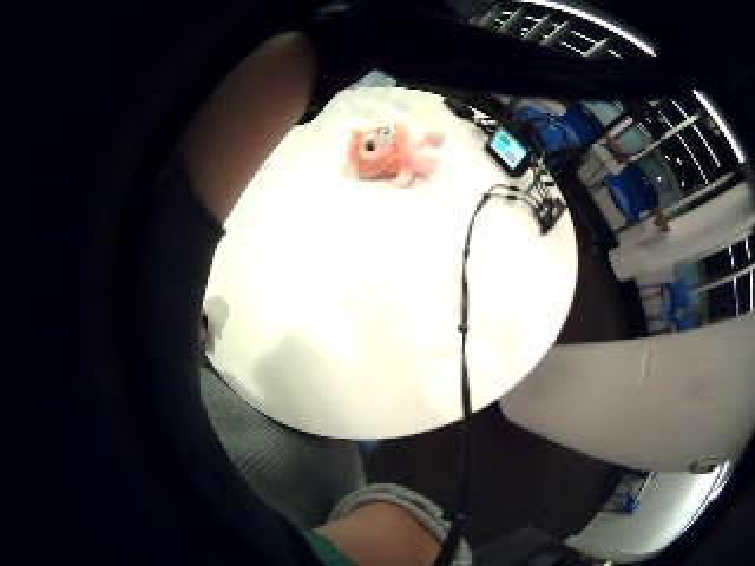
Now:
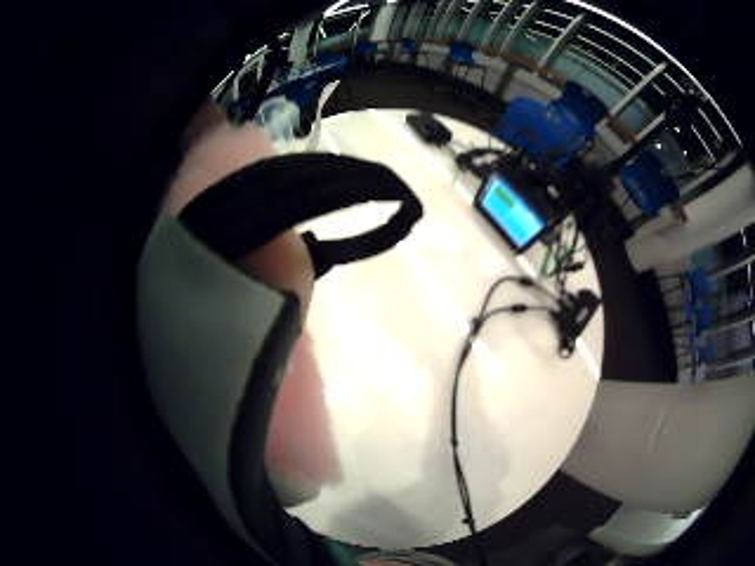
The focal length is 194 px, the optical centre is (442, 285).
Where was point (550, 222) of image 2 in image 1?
[530, 150]
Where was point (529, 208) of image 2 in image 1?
[519, 143]
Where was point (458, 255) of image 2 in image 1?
[474, 163]
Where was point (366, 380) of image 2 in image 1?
[412, 193]
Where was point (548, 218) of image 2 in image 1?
[529, 147]
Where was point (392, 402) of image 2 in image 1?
[428, 208]
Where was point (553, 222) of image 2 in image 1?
[532, 150]
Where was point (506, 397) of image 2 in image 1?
[506, 238]
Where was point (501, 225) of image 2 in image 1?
[501, 157]
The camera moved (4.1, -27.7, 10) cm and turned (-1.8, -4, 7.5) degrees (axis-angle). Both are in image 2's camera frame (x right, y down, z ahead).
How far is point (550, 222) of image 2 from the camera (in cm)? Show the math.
Same point in image 1: (530, 150)
Lens distortion: too large to triangulate
Estimated depth ~ 24.1 cm
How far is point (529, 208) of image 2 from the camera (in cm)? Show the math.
Same point in image 1: (519, 143)
Lens distortion: too large to triangulate
Estimated depth ~ 24.9 cm
